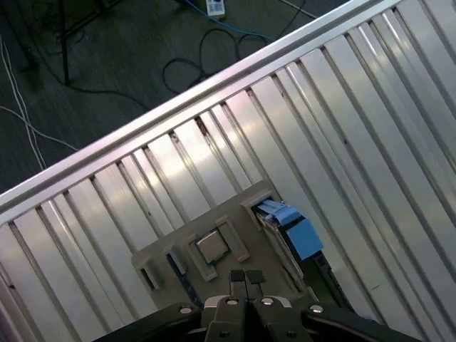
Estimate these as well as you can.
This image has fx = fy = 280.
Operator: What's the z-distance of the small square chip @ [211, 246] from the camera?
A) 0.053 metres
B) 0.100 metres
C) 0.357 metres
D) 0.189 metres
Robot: C
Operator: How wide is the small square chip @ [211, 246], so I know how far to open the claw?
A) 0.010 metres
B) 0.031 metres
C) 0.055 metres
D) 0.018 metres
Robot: B
